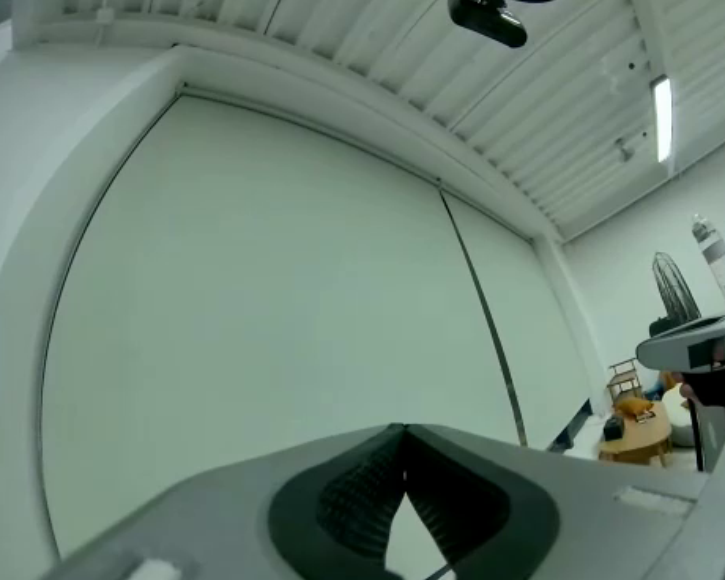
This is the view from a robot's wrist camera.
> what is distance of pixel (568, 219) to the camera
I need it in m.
2.54 meters
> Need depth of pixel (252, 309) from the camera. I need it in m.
0.62 meters
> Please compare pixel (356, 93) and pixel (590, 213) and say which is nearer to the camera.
pixel (356, 93)
